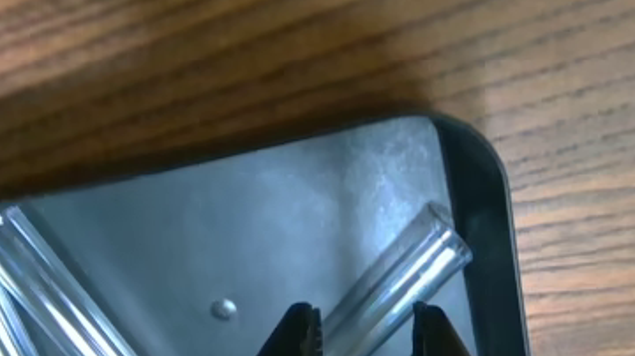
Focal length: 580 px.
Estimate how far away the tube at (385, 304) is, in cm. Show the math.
Real size ≈ 2.1 cm
Edge pixels: (360, 278), (403, 322)
Size in pixels = √((403 - 360)² + (322 - 278)²) = 62 px
Distance from the camera = focal length · real size / size in pixels = 580 · 2.1 / 62 = 19.6 cm
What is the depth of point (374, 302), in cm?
18.8
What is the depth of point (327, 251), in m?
0.183
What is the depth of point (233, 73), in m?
0.166
